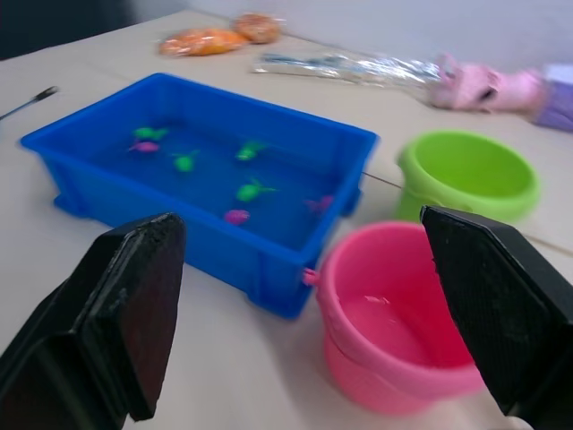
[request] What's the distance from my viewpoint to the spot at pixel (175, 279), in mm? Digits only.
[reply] 90
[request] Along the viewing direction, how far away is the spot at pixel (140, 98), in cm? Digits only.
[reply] 40.2
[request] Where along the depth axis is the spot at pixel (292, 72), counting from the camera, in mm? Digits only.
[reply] 607
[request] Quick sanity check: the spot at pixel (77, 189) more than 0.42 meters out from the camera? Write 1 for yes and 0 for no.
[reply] 0
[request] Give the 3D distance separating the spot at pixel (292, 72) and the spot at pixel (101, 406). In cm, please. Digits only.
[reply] 61.5
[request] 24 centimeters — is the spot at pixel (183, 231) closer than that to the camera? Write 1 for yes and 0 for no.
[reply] 1
